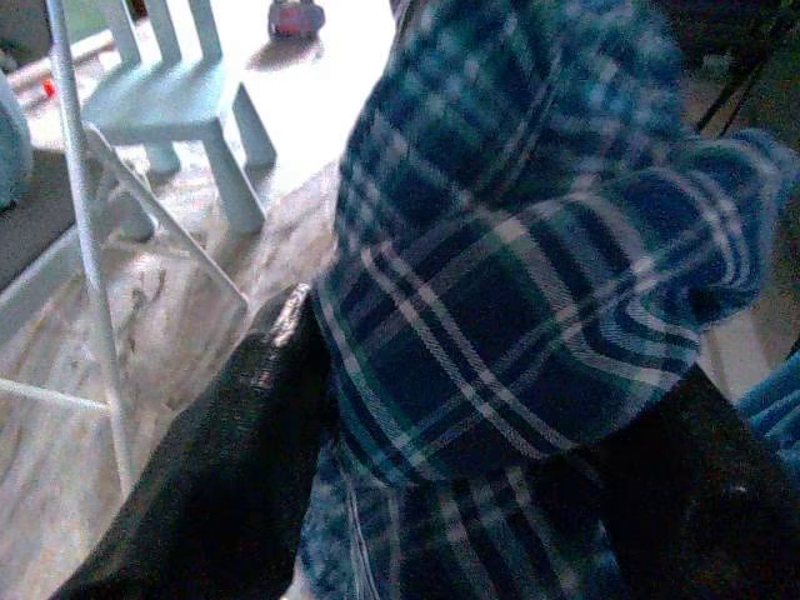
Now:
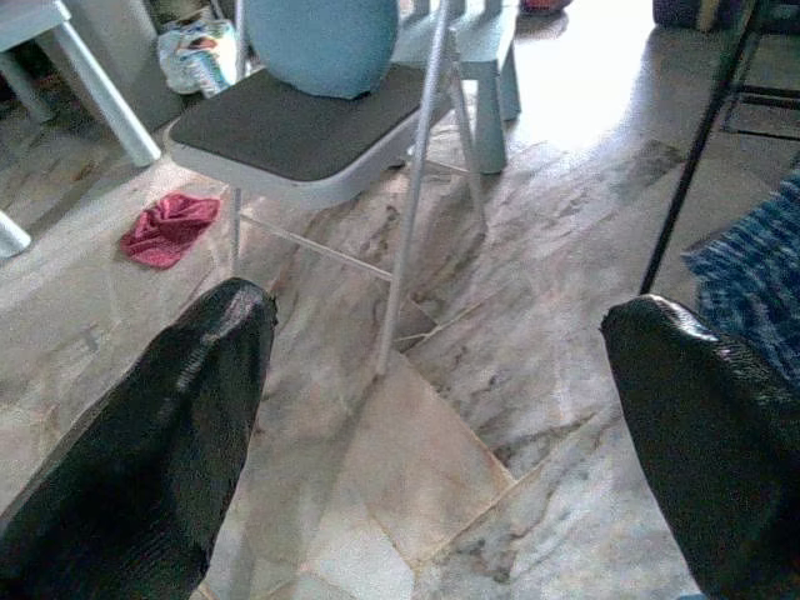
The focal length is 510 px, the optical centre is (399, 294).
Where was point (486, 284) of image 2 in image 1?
hidden
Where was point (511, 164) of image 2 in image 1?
[270, 218]
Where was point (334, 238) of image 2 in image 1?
[68, 345]
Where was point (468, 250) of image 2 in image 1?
[228, 331]
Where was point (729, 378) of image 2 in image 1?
on the gripper
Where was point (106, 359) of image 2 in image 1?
out of view
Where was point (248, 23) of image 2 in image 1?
out of view
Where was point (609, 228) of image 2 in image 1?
hidden
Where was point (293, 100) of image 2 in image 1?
out of view
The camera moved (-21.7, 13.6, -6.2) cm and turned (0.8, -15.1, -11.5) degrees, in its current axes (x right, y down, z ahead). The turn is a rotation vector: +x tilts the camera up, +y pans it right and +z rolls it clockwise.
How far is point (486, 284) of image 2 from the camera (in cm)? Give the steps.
Match in image 1: hidden, so can't triangulate
Estimated depth ≈ 100.9 cm
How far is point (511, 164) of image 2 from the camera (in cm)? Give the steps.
Match in image 1: (270, 218)
Lens distortion: small
Corrected for the turn = (270, 218) rotated by (-0.8, 15.1, 11.5) degrees = (423, 217)
Disparity in x = 423 − 511 = -88 px
Pixels from centre = 423 − 399 = 24 px
Depth = (focal length × move right − pixels from centre × move ahead) ÷ disparity = (510 × (-21.7) − 24 × (-6.2)) ÷ (-88) = (-11067 − (-148.8)) ÷ (-88) = -10918.2 ÷ (-88) = 124.1 cm
